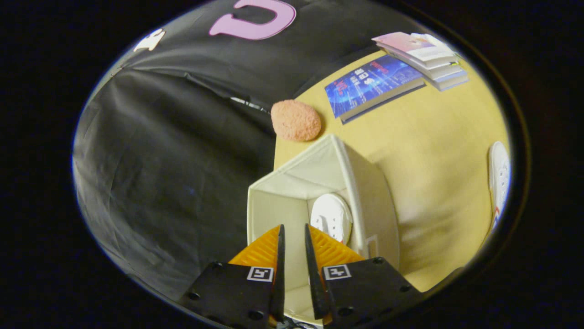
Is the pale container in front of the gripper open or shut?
It is open at the top, so you can see inside it.
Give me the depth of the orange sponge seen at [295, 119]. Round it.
approximately 40 cm
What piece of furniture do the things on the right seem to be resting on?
Table
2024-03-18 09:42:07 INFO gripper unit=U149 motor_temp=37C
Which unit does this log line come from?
The log line comes from unit U149.
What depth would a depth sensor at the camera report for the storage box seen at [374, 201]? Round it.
approximately 15 cm
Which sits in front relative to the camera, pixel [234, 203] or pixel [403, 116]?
pixel [403, 116]
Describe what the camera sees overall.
A gripper with black and orange fingers points at a pale bin with a white object inside, on a light wood-coloured surface. A bumpy pinkish-orange lump, a blue book or box and a stack of books or papers lie further away. Black cloth covers the left side, with a pink U-shaped piece near the top.
